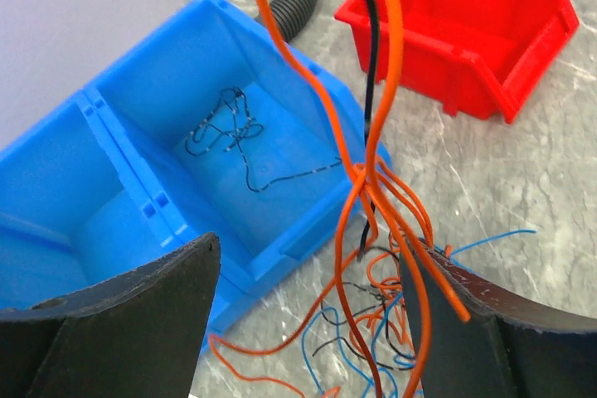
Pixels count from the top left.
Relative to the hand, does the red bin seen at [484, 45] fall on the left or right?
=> Right.
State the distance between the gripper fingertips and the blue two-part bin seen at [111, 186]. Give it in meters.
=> 0.339 m.
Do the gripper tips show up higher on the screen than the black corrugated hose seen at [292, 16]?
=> No.
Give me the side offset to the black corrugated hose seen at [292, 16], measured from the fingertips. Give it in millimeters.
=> Left 35 mm.
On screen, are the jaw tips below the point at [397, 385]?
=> No.
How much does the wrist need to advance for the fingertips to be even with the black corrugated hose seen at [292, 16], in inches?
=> 13.9 in.
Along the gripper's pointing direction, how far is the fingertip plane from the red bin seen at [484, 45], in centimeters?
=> 27.5 cm.
